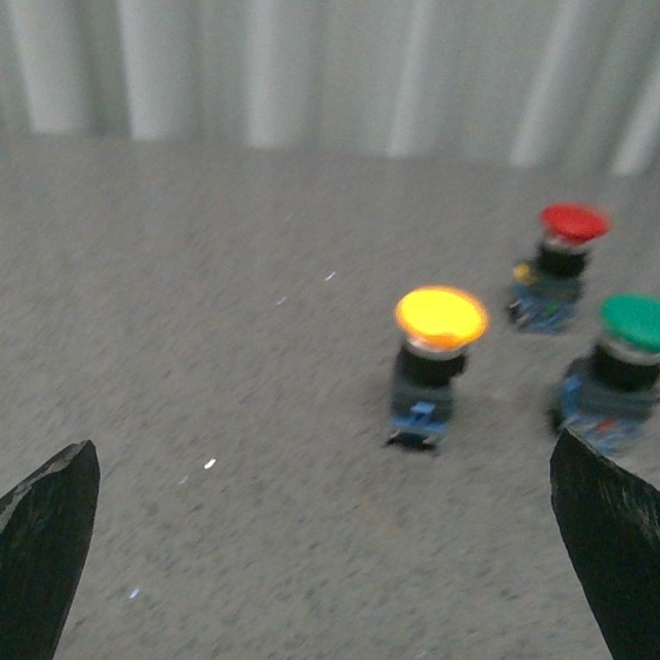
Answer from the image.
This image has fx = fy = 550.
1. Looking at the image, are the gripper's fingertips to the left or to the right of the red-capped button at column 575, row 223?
left
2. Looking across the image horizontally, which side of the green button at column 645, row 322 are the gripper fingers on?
left
